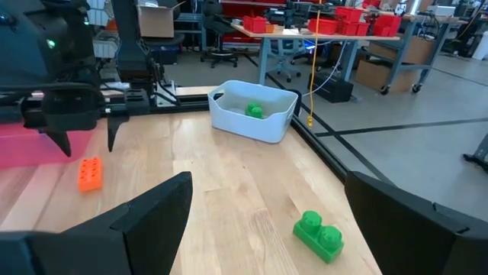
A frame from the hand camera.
The orange brick is roughly 3.6 cm across.
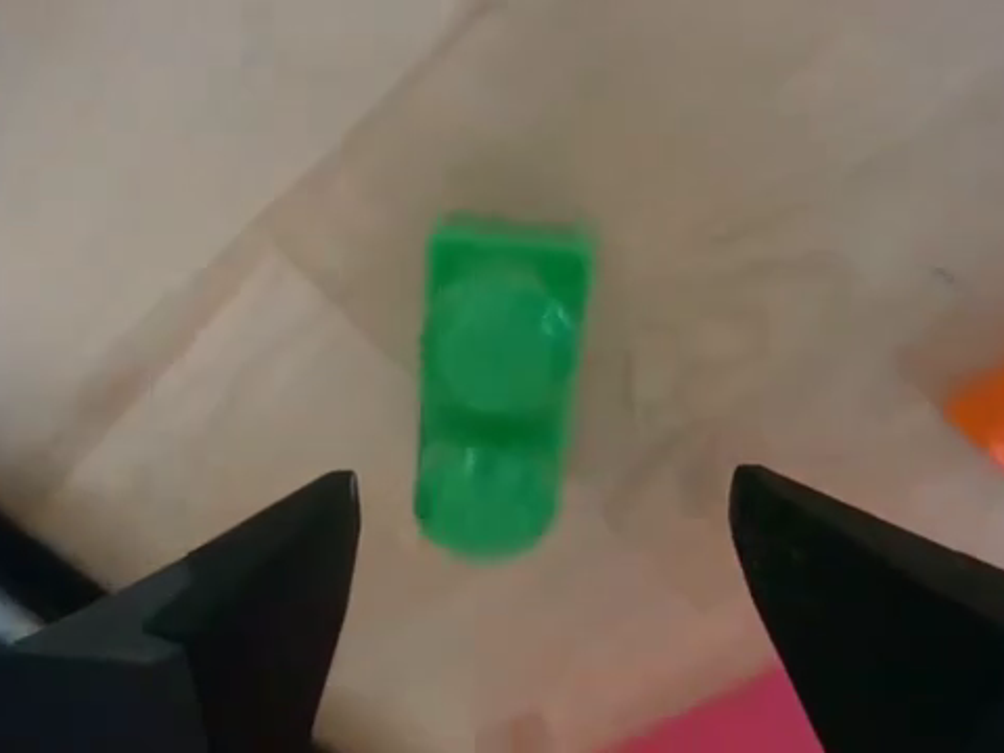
The green block is roughly 2.6 cm across.
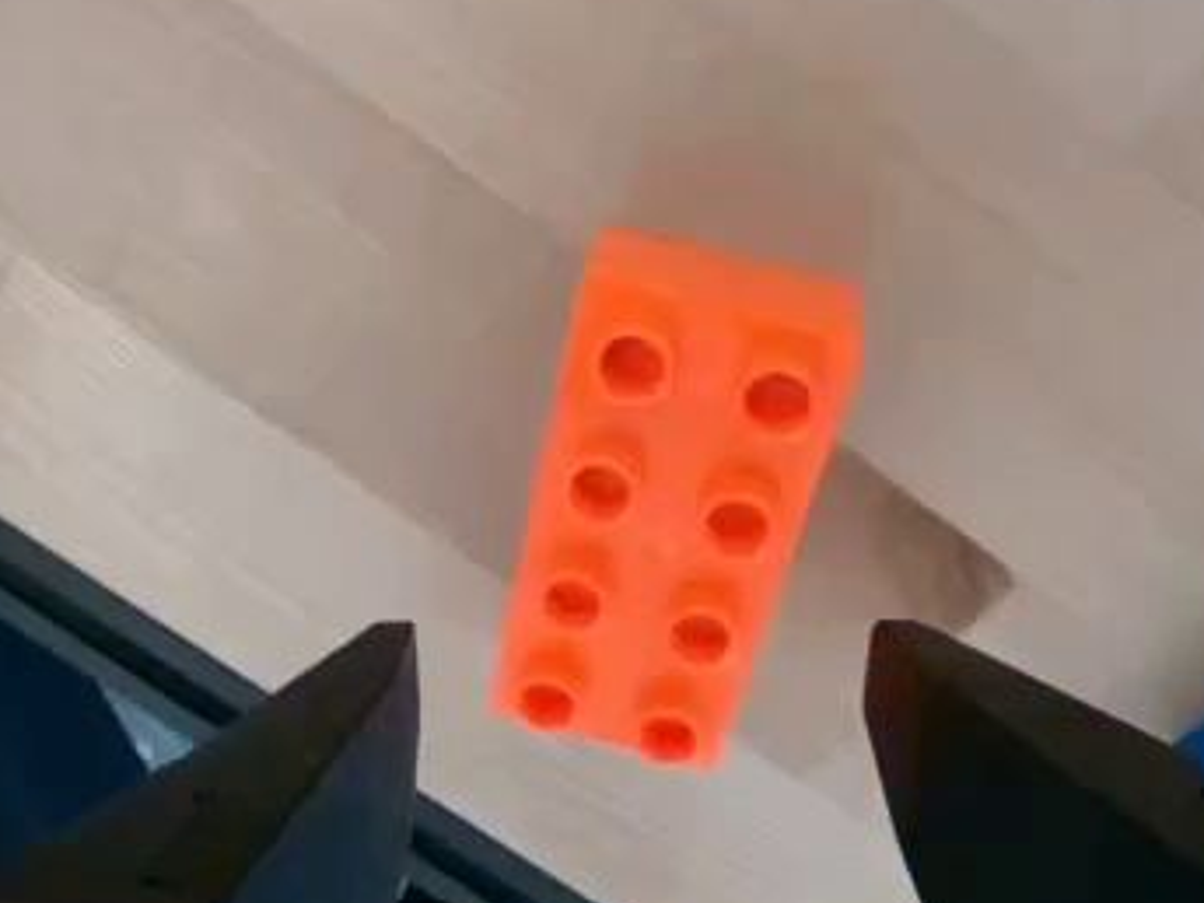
The orange block is roughly 3.2 cm across.
